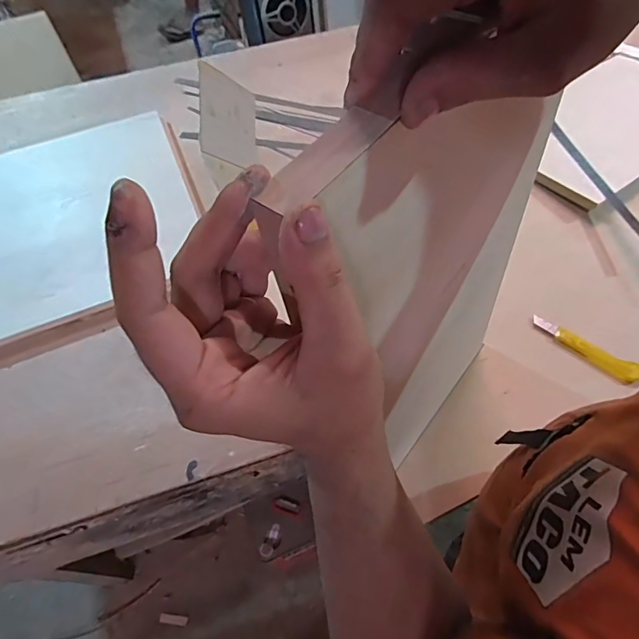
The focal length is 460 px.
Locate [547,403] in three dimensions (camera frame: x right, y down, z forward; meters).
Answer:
(0.364, 0.134, 0.701)

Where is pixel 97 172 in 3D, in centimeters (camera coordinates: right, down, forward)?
(-48.4, -32.1, 106.0)

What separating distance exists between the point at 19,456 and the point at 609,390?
0.95 metres

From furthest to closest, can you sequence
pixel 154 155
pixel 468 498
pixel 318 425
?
pixel 154 155 → pixel 468 498 → pixel 318 425

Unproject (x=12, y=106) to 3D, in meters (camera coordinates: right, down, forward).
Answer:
(-0.789, -0.549, 1.270)

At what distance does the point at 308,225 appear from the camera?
172 mm

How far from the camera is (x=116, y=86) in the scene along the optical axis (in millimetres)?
1245

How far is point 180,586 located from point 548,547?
132.0 centimetres

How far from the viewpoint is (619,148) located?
1.04 meters

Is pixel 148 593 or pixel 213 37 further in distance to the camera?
pixel 213 37

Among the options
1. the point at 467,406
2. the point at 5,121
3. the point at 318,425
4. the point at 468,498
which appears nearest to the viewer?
the point at 318,425

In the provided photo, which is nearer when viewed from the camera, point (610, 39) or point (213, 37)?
point (610, 39)

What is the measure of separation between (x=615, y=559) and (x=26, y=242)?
110.6 centimetres

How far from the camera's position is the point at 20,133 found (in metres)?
1.20

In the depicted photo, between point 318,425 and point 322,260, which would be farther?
point 318,425

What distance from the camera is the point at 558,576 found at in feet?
0.79

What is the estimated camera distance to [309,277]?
0.17 meters

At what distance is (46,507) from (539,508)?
710 millimetres

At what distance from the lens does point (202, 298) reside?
0.640ft

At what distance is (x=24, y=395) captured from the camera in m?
0.84

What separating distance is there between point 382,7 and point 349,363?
13.8 centimetres

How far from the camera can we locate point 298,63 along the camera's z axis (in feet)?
4.32

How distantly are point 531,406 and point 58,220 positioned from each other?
39.06 inches
